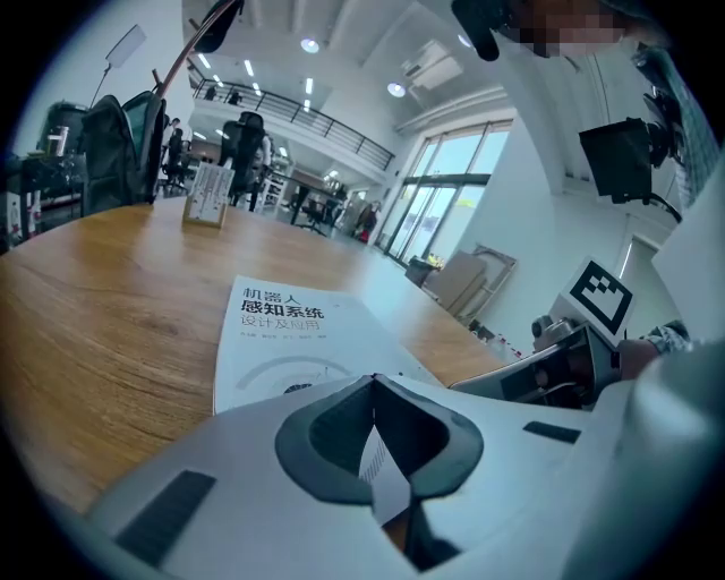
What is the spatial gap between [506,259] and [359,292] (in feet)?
8.647

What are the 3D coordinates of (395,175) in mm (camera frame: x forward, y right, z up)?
(4856, 799, 3804)

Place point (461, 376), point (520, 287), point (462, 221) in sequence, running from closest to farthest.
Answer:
point (461, 376) < point (520, 287) < point (462, 221)

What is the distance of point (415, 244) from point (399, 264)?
672 mm

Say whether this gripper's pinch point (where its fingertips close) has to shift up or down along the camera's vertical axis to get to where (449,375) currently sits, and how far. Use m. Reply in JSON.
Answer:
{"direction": "down", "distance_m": 0.071}

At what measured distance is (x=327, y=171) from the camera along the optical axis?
16.115ft

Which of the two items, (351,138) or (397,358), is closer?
(397,358)

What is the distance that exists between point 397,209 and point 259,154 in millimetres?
4324

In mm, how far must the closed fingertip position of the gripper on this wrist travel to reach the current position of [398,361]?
103

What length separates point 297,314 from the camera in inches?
7.52

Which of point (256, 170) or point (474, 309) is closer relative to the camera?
point (256, 170)

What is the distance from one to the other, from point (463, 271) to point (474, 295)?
42.5 centimetres

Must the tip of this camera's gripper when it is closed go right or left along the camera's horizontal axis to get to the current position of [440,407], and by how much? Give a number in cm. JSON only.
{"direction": "right", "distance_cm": 2.2}

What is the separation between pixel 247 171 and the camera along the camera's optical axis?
1.254 metres

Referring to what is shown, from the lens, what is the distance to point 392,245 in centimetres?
488.3

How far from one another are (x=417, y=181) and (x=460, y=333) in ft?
17.365

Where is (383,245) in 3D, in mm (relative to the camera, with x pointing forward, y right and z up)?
(5114, 379, 1457)

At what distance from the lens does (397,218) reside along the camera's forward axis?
4867 mm

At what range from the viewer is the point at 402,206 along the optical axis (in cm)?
476.2

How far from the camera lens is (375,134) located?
172.93 inches

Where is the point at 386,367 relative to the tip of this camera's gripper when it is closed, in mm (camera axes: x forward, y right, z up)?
(73, 10, -31)

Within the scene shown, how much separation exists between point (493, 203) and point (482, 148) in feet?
6.111

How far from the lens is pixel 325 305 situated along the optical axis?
241mm

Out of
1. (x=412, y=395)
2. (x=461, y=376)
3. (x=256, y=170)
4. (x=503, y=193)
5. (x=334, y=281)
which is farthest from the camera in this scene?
(x=503, y=193)

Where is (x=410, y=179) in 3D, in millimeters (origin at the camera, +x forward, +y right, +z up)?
(4654, 1218, 3501)

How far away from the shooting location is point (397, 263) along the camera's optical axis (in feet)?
14.893
